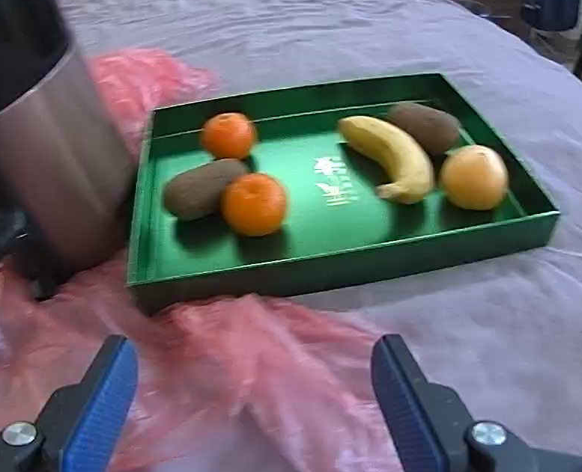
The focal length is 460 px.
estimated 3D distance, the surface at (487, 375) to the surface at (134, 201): 0.279 m
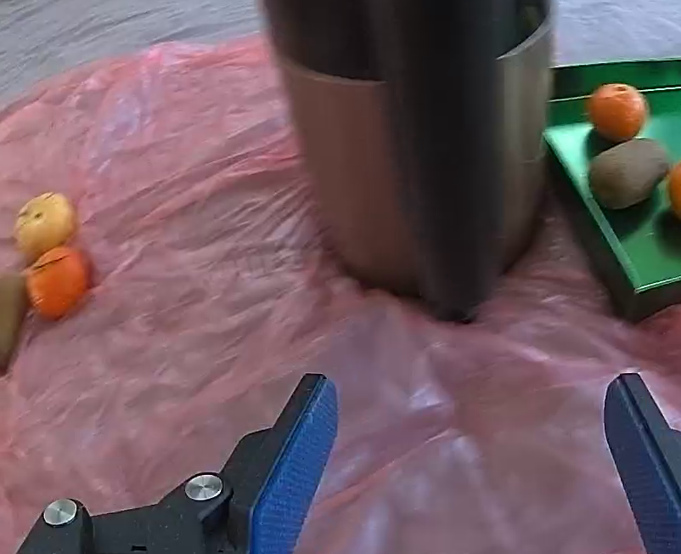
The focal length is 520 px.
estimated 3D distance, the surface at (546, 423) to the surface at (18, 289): 0.354 m
